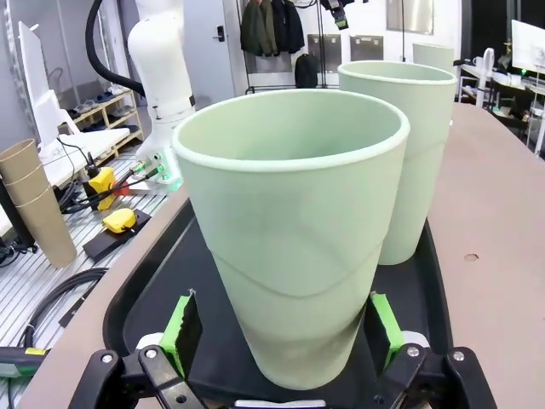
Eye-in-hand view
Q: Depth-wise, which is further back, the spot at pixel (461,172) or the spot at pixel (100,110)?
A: spot at pixel (100,110)
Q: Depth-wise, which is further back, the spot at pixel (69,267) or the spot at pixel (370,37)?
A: spot at pixel (370,37)
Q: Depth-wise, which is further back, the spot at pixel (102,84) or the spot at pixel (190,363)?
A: spot at pixel (102,84)
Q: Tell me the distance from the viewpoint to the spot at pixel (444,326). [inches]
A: 7.2
